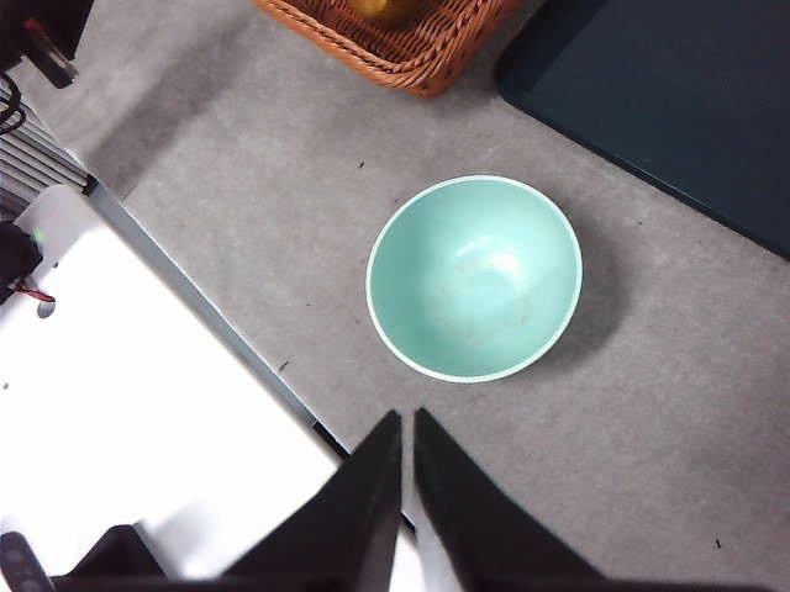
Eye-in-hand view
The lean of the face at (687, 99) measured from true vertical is 89°.
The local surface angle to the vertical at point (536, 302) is 49°.
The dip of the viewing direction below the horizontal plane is 65°.
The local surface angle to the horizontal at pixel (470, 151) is 0°.
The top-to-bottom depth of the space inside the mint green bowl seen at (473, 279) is 5.1 cm.
